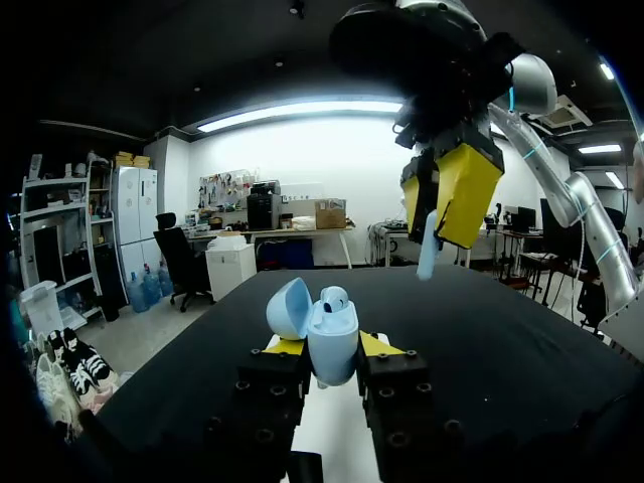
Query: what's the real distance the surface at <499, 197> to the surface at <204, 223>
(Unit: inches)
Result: I get 194.4in.
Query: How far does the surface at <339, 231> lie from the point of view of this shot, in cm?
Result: Maybe 244.1cm.
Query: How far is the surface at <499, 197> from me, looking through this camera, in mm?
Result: I'd estimate 2777mm.
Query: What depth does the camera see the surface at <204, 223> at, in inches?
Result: I'd estimate 114.5in.
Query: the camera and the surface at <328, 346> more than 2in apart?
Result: yep
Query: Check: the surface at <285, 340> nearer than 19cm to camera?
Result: yep
